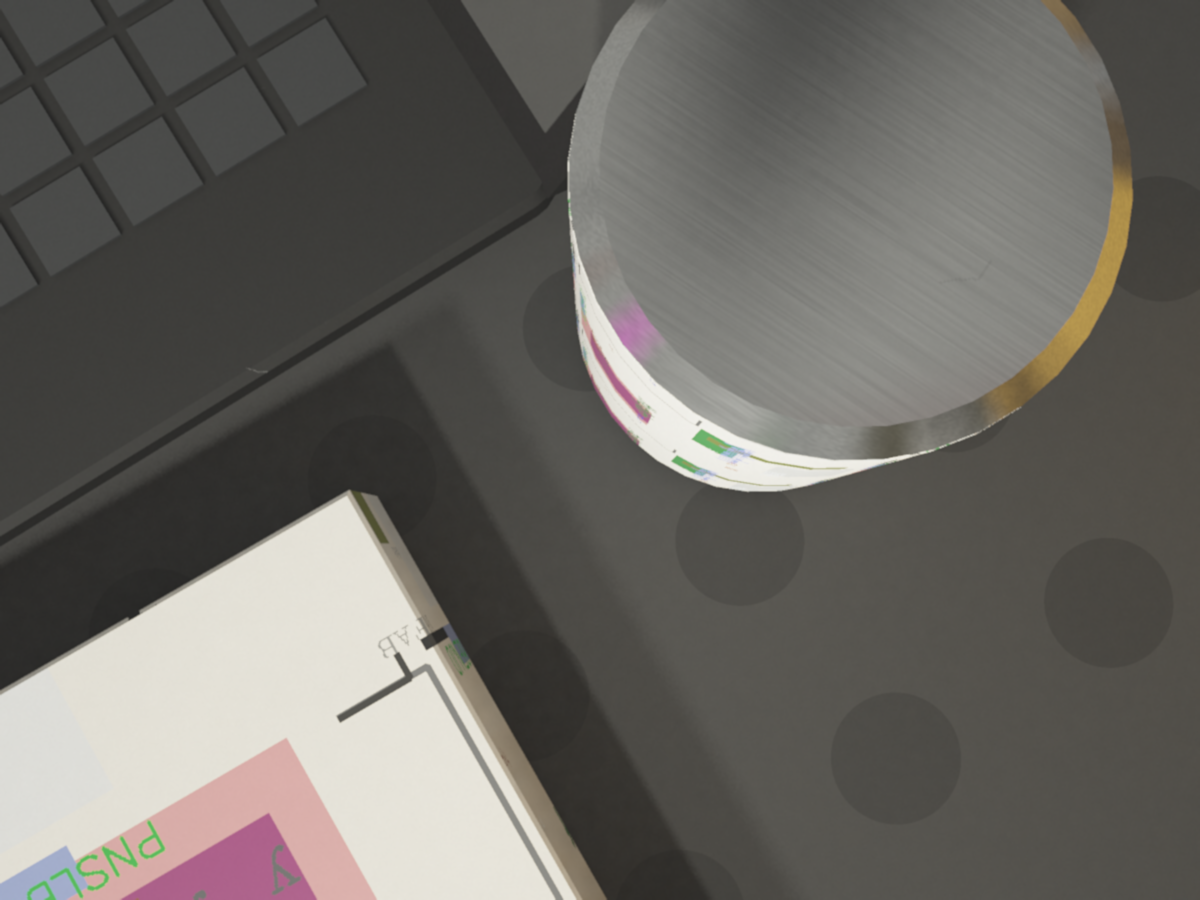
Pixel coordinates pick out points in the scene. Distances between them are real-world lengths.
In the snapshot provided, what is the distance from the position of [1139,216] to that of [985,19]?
0.127 metres

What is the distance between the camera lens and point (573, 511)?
11.24 inches

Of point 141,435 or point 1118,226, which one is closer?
point 1118,226

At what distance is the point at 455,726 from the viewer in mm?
249

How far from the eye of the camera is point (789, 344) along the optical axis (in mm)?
177

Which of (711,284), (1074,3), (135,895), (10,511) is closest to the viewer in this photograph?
(711,284)

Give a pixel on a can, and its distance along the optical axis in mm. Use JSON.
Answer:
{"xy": [838, 225], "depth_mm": 178}

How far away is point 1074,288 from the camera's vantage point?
178 mm

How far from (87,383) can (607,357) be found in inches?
4.70

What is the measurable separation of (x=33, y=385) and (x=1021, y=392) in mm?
191

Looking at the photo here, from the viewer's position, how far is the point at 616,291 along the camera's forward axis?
0.587 feet

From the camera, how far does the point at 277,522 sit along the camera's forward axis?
28.5 centimetres

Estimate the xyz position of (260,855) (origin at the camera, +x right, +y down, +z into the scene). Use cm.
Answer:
(-6.0, 7.2, 24.7)

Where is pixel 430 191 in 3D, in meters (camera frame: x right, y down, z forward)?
(-0.034, -0.051, 0.278)

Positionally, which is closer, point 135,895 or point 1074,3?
point 135,895

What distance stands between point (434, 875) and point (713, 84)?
147 mm

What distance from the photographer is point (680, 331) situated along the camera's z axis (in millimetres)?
177

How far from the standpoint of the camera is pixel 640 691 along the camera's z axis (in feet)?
0.929
